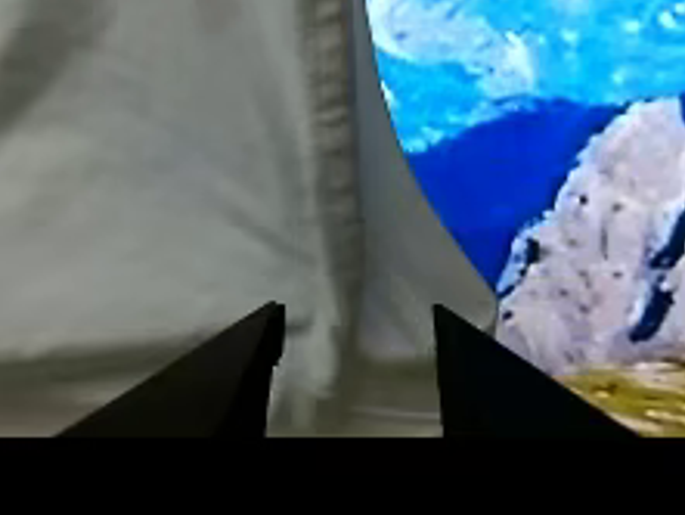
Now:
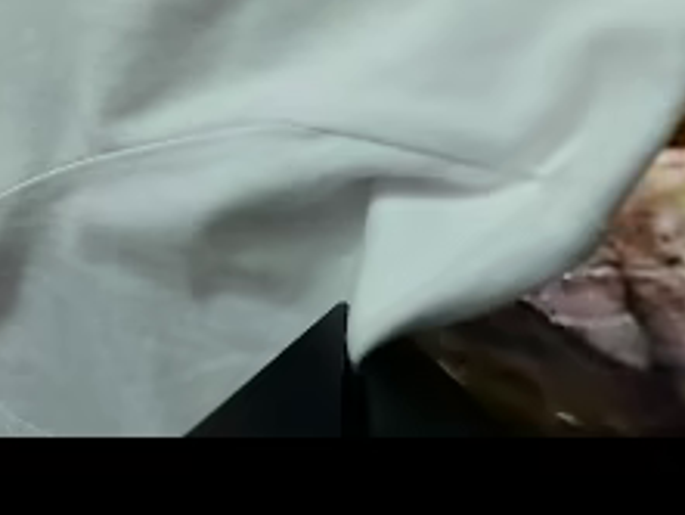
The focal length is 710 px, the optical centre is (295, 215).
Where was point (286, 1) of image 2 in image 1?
out of view
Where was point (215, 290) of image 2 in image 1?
out of view
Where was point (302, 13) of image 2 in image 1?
out of view
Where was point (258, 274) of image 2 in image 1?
out of view
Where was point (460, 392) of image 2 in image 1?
on the gripper
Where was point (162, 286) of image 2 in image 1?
out of view
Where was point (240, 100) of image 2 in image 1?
out of view
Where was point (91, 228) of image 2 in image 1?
out of view
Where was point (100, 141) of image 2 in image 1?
out of view
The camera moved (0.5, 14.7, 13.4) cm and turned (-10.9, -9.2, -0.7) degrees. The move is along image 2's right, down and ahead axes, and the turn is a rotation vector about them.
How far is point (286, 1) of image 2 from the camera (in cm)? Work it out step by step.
Match in image 1: out of view, so can't triangulate
Depth ≈ 15.1 cm
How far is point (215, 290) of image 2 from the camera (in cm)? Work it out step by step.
Match in image 1: out of view, so can't triangulate
Depth ≈ 18.9 cm
